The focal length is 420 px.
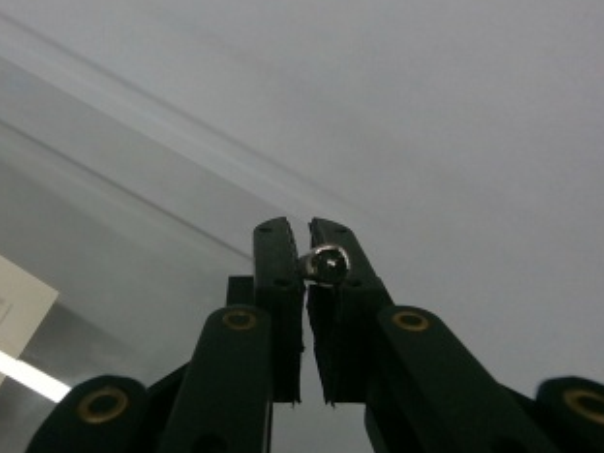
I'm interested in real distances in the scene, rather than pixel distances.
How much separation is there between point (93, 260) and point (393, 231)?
12.1 centimetres

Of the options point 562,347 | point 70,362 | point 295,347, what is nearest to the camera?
point 295,347

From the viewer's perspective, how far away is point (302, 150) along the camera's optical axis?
18.3 cm

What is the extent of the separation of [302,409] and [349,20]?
177 mm

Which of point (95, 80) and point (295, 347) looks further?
point (95, 80)

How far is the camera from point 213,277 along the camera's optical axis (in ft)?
0.53

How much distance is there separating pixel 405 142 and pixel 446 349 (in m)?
0.14

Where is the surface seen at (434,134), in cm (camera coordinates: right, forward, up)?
(6.0, 19.7, 4.2)

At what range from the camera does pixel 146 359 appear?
0.15m

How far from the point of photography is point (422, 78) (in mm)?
205

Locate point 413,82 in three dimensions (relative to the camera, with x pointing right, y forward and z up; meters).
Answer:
(0.052, 0.203, 0.068)

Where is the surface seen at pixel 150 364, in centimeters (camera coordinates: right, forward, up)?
(-5.5, 14.8, -5.0)

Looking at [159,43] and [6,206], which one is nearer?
[6,206]

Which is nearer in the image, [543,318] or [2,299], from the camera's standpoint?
[2,299]

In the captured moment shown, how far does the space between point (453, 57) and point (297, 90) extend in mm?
81

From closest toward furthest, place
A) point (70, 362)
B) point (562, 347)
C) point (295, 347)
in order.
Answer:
1. point (295, 347)
2. point (70, 362)
3. point (562, 347)

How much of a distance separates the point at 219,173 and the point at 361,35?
0.10 meters

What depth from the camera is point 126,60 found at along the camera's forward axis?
7.17 inches

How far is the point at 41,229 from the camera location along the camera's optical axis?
0.15 meters

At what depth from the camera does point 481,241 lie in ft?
0.60

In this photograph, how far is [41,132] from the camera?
6.55 inches

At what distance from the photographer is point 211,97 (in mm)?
184

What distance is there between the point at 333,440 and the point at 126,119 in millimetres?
151
